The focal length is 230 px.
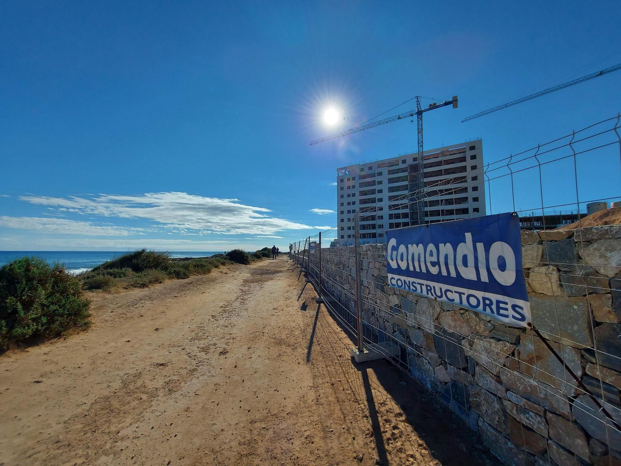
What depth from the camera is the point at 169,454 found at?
2371mm

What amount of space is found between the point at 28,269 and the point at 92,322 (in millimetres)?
1821

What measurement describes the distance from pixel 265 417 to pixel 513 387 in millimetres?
2640

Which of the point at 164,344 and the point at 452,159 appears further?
the point at 452,159

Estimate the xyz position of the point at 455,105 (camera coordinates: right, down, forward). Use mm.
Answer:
(37845, -33079, 60938)

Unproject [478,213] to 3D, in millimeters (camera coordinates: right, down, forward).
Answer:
(31346, -3567, 43750)

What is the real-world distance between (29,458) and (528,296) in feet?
16.1

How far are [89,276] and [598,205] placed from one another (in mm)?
15736

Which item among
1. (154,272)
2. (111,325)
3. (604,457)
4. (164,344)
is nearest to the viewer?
(604,457)

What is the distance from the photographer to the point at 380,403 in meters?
3.08

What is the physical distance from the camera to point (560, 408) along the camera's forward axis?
1.77 m

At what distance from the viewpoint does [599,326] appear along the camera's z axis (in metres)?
1.54

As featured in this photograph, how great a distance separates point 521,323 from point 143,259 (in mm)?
17483

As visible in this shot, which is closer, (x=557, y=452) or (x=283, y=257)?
(x=557, y=452)

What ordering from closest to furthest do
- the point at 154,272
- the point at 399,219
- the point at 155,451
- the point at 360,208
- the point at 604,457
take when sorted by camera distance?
the point at 604,457 → the point at 155,451 → the point at 154,272 → the point at 399,219 → the point at 360,208

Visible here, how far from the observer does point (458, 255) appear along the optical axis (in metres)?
2.53

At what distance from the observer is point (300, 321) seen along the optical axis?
654 cm

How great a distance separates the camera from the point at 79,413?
299 centimetres

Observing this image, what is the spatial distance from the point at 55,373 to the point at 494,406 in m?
6.27

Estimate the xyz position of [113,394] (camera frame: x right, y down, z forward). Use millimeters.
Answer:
(-2852, 2339, 3396)

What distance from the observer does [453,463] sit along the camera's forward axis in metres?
2.20

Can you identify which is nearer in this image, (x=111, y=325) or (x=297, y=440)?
(x=297, y=440)

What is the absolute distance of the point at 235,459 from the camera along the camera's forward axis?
90.1 inches
